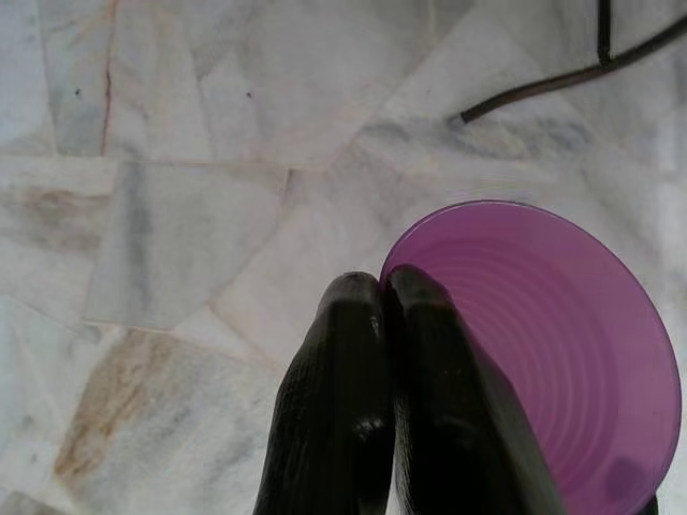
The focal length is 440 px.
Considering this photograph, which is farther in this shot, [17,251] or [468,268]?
[17,251]

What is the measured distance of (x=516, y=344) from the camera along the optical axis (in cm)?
12.8

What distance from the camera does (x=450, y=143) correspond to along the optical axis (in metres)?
0.763

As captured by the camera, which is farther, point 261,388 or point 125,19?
point 125,19

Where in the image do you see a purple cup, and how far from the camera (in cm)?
(553, 355), 12.3 cm

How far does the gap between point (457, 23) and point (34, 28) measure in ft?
2.953

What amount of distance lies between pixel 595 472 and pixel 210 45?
0.967 metres

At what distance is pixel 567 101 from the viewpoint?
2.481 feet

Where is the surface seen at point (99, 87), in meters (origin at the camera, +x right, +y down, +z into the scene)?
(-0.507, -0.347, 0.890)

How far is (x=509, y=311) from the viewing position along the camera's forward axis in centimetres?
13.0

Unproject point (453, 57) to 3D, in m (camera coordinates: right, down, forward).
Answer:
(0.202, -0.373, 0.813)

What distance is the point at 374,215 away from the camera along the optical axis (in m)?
0.747

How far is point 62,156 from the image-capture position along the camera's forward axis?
0.871 m

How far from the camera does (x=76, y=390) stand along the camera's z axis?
2.472ft

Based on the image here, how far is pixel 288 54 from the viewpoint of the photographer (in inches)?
33.44

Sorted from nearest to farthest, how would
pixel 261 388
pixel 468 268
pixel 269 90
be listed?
pixel 468 268
pixel 261 388
pixel 269 90

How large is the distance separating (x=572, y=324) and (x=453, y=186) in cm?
64.2

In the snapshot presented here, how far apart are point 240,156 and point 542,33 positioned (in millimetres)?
610
